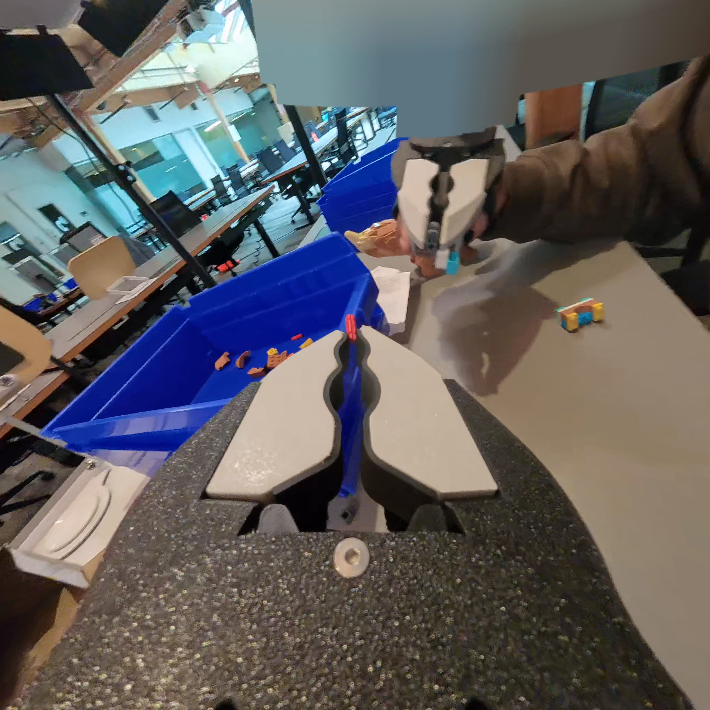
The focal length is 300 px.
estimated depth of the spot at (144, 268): 216.7cm
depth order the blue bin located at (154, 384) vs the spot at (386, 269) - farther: the spot at (386, 269)
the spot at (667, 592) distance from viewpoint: 15.5cm
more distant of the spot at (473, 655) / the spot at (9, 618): the spot at (9, 618)
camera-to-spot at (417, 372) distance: 9.9cm
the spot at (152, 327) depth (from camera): 39.2cm
